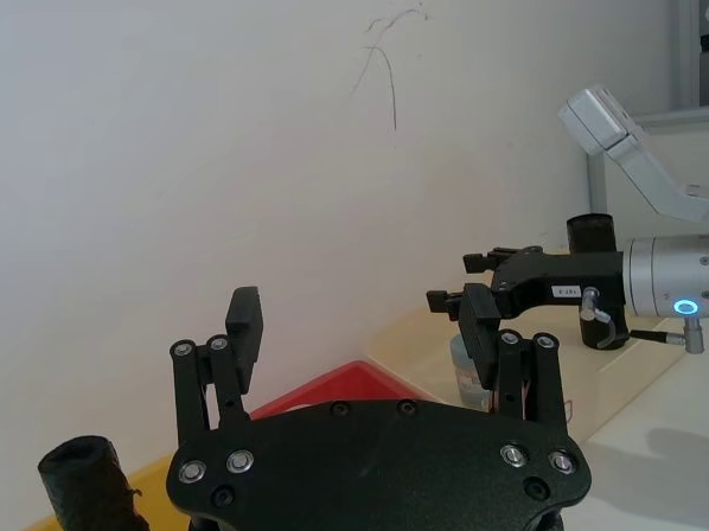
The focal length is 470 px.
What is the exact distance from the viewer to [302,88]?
55.2cm

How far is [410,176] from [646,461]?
1.440 ft

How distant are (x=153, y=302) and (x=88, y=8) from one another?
29.2 centimetres

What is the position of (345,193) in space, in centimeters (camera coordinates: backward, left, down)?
(-63.2, 1.2, -9.7)

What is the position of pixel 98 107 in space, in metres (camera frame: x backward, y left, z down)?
(-0.440, 0.246, -0.152)

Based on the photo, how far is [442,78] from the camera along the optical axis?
67.1cm

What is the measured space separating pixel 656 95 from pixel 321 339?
0.93 m

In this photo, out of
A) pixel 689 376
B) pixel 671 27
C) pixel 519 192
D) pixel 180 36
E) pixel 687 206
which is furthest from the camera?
pixel 671 27

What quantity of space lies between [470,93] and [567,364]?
0.41 metres

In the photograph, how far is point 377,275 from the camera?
68.0cm

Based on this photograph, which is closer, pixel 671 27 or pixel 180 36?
pixel 180 36

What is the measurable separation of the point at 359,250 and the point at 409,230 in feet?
0.30

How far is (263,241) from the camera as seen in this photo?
1.880 ft

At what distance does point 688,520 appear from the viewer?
41.0cm

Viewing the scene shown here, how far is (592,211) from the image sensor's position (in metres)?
0.91

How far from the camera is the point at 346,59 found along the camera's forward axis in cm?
57.7

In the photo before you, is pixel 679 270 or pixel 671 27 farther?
pixel 671 27

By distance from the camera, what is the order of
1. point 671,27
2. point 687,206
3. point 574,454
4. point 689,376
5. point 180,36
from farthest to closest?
1. point 671,27
2. point 689,376
3. point 180,36
4. point 687,206
5. point 574,454

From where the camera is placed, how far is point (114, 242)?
1.551 feet

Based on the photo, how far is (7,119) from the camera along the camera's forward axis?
40.3 cm

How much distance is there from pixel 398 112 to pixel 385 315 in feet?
0.96

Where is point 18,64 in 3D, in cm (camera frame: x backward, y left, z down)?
(-40.1, 29.6, -17.7)

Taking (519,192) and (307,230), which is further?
(519,192)
